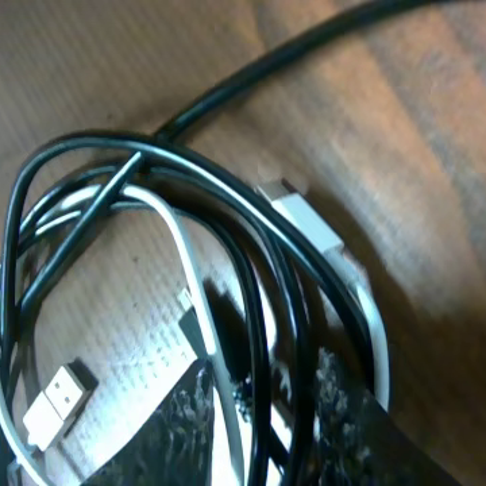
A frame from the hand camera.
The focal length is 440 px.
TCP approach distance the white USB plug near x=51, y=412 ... 3.2 cm
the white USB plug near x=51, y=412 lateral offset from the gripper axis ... left: 6.5 cm
